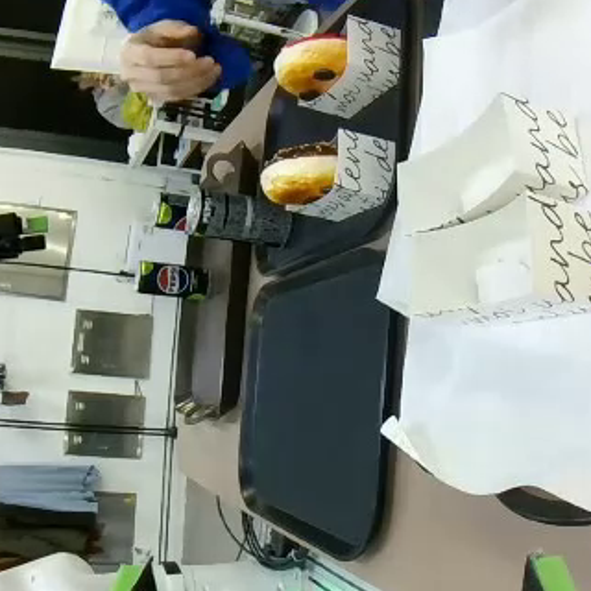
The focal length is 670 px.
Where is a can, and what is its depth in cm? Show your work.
Pixel: (161, 279)
Opposite edges: (137, 275), (207, 285)
Apparent size = √((207 − 137)² + (285 − 275)²) = 71 px
Physical size ≈ 11.2 cm
Distance = focal length × physical size ÷ apparent size = 670 × 11.2 ÷ 71 = 105.7 cm
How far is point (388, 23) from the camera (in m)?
0.553
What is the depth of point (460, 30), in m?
0.428
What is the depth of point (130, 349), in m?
3.955
